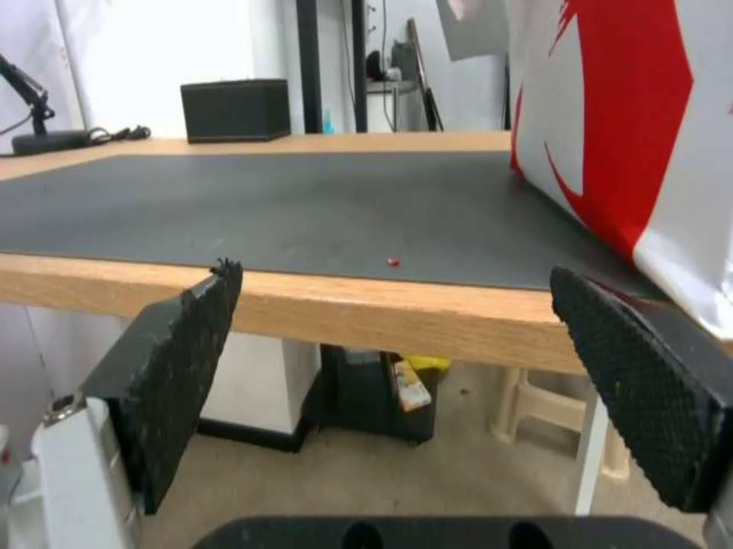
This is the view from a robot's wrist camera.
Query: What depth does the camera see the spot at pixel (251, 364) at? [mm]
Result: 1159 mm
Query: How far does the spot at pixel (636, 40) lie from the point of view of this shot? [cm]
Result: 18.8 cm
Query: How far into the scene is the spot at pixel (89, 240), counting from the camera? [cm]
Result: 33.1 cm
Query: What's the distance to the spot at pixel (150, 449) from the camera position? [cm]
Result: 7.3 cm
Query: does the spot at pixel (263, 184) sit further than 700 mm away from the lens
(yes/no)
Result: no
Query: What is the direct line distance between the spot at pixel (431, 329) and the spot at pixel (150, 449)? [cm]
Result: 16.1 cm
